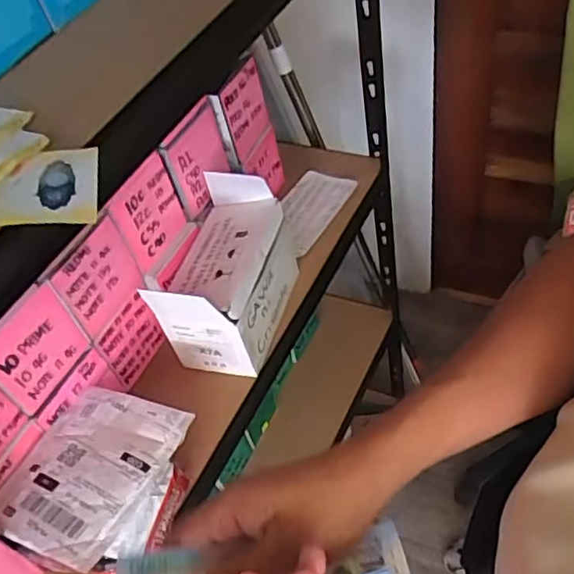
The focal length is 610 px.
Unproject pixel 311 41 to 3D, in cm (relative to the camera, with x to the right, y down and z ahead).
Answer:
(5.4, -42.9, 116.2)

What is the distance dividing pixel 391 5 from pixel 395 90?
0.21m

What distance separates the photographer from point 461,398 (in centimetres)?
36.3

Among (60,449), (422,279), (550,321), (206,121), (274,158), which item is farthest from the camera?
(422,279)

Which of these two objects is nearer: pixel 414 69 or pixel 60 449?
pixel 60 449

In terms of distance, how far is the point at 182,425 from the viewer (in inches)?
23.36

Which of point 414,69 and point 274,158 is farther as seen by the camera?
point 414,69

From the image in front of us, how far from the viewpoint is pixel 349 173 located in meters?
0.93

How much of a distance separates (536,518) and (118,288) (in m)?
0.48

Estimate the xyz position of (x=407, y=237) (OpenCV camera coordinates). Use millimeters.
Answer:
(344, -131, 1719)

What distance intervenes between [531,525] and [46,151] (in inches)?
14.41

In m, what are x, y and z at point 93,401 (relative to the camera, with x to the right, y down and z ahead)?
(-0.189, 0.117, 0.628)

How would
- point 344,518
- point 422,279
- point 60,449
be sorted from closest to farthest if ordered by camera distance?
point 344,518
point 60,449
point 422,279

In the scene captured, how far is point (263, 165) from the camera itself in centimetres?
86.9

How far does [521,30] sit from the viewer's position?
46.15 inches

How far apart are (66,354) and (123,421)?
8.4 centimetres

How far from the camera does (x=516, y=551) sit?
345 millimetres

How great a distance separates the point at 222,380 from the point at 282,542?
1.330 ft

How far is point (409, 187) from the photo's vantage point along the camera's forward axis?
1.63 metres

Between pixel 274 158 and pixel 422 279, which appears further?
pixel 422 279

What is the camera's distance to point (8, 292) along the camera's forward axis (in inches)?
14.47

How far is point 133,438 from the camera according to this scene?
0.59 m

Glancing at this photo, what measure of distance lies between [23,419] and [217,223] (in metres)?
0.29
